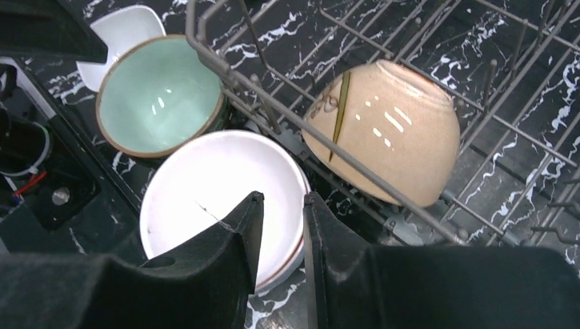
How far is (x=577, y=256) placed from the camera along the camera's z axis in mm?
298

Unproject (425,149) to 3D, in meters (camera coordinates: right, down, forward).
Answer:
(0.082, -0.009, 0.206)

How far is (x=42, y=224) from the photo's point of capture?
0.38 metres

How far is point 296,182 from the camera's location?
0.789 ft

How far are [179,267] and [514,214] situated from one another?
339 millimetres

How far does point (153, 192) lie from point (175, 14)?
0.30 metres

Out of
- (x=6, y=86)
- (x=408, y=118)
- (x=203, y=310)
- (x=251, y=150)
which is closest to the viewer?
(x=203, y=310)

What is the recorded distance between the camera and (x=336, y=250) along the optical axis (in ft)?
0.27

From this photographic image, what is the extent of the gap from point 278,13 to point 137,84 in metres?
0.20

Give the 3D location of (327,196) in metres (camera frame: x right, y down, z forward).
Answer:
(0.038, 0.032, 0.346)

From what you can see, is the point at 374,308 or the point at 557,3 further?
the point at 557,3

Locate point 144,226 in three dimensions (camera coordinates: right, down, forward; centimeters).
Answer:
(-10.0, 4.2, 24.1)

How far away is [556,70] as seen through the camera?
0.35 metres

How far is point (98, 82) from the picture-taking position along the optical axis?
381mm

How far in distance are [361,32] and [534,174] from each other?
0.770 ft

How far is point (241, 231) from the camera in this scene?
0.338 ft

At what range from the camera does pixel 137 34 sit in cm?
42.4

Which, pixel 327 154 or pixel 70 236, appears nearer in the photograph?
pixel 327 154

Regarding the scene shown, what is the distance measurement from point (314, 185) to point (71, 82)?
0.34m

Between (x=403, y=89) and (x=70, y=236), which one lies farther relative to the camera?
(x=70, y=236)

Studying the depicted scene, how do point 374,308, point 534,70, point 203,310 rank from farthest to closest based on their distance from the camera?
point 534,70
point 203,310
point 374,308

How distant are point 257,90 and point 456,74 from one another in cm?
25.9

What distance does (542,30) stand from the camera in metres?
0.34
